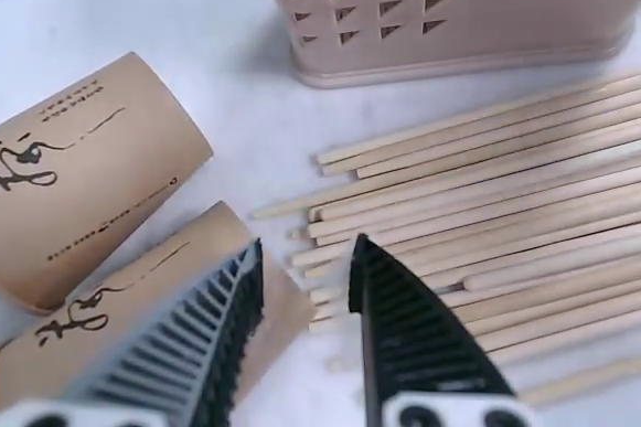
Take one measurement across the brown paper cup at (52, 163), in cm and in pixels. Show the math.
Actual size ≈ 5.7 cm
Endpoints: (9, 120), (125, 237)
Apparent size = √((125 − 9)² + (237 − 120)²) = 165 px
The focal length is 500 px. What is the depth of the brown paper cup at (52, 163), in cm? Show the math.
Depth = focal length × actual size ÷ apparent size = 500 × 5.7 ÷ 165 = 17.3 cm
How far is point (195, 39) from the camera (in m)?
0.245
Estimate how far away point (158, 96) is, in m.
0.178
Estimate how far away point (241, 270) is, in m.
0.119
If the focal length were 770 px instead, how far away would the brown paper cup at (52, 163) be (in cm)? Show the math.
Depth = focal length × actual size ÷ apparent size = 770 × 5.7 ÷ 165 = 26.6 cm
